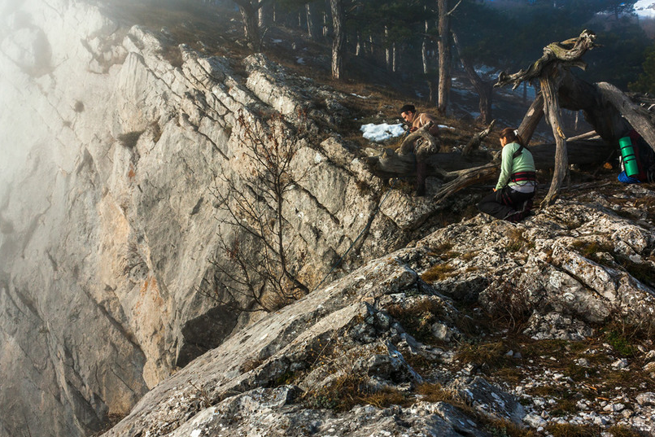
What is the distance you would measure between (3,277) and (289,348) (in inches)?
999

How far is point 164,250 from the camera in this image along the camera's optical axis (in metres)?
15.9

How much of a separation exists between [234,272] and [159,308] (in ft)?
14.2

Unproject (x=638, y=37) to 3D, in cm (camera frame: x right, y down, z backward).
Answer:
(2979, -1738, -3925)

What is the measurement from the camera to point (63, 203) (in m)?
21.6

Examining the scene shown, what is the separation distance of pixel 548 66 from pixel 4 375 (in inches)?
1084

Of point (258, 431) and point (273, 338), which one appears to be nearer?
point (258, 431)

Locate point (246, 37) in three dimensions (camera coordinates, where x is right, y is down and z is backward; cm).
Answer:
(-505, -1125, -2625)

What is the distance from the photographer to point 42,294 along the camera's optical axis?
2126 centimetres

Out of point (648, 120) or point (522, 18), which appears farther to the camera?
point (522, 18)

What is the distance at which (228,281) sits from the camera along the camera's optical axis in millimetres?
13459

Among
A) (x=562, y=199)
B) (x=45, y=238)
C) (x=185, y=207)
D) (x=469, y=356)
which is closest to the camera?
(x=469, y=356)

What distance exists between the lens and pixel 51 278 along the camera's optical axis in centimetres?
2099

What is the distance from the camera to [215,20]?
3235 centimetres

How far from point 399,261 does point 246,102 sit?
11120 millimetres

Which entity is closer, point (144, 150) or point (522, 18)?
point (144, 150)

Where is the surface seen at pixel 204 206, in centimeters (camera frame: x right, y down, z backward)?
(-442, -44, -1533)

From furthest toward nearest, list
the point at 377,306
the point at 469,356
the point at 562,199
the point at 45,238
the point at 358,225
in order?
the point at 45,238 → the point at 358,225 → the point at 562,199 → the point at 377,306 → the point at 469,356

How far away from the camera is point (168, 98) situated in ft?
59.0

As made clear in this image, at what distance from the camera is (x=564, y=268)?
6.03 meters

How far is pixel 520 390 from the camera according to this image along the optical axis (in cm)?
427

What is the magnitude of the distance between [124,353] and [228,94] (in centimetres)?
1113

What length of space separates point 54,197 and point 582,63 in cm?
2379
